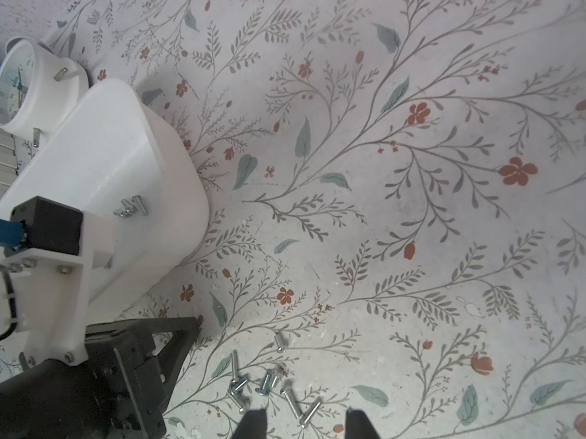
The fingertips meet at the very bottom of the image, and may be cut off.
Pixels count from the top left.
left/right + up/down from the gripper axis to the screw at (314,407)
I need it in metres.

right 0.007 metres / down 0.105 metres

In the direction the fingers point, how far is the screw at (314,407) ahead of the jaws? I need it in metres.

about 0.091 metres

